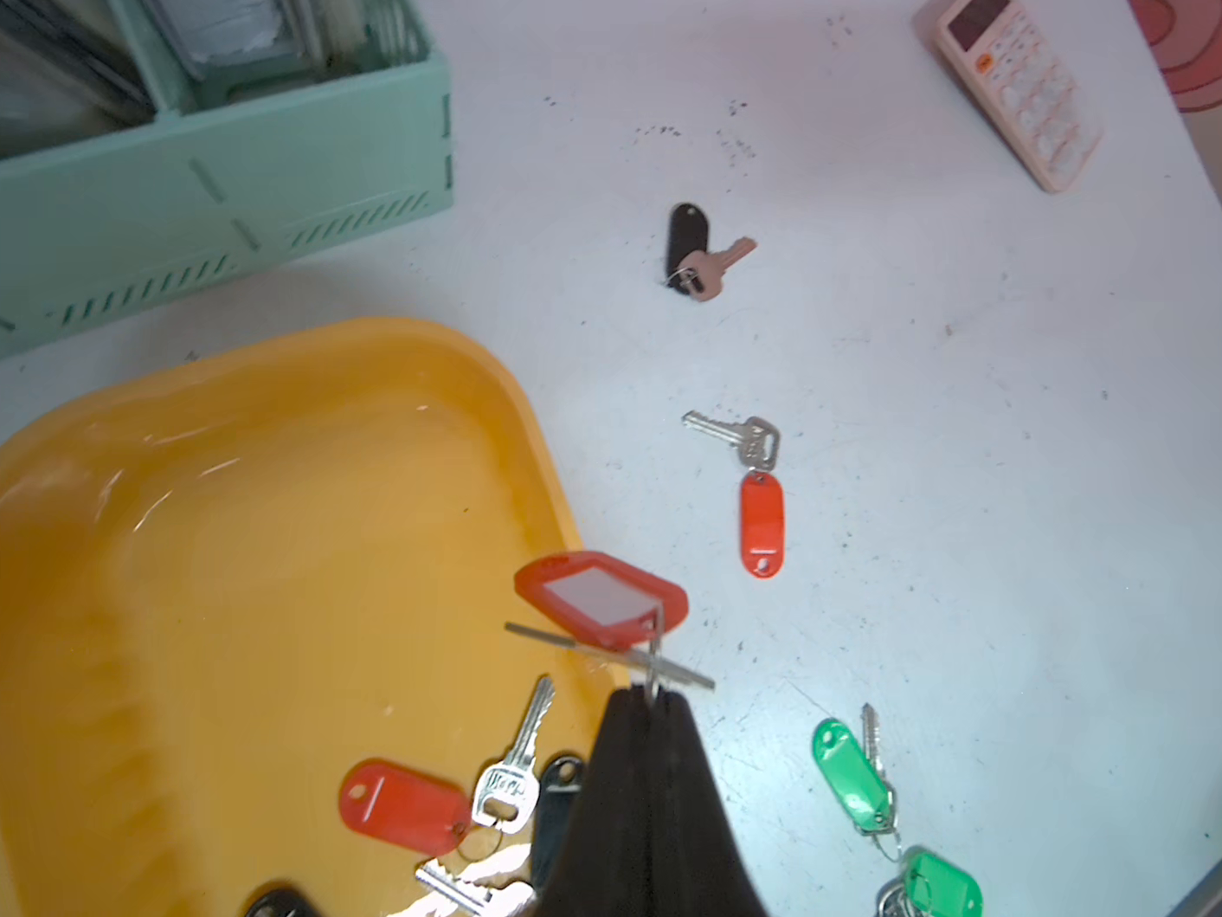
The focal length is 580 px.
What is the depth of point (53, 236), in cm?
17.6
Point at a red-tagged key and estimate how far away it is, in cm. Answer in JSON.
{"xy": [404, 807], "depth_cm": 22.1}
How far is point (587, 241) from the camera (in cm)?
29.8
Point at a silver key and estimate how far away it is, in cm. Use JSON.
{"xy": [508, 785], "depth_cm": 23.3}
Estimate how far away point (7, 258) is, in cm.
17.5
